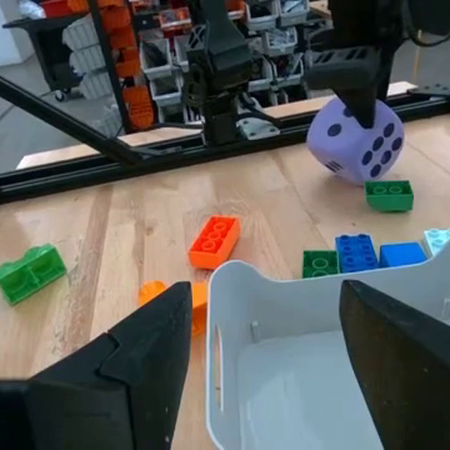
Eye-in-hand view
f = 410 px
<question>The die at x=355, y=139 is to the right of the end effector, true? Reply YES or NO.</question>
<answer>YES</answer>
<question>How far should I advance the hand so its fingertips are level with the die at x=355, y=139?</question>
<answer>33.2 cm forward.</answer>
